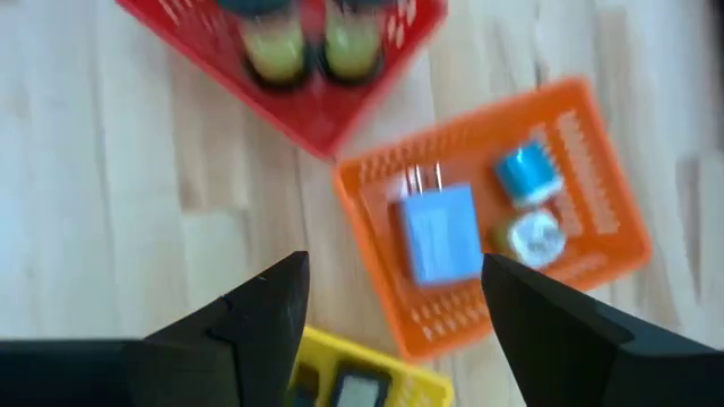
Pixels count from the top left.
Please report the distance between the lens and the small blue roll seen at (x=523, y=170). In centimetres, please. 22.6 centimetres.
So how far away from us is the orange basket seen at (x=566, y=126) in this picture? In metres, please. 0.220 metres.
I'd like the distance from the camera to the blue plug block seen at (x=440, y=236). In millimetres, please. 222 millimetres.
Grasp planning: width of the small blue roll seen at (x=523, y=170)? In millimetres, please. 32 millimetres.
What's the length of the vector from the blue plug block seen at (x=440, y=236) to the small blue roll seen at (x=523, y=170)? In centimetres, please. 6.6 centimetres.
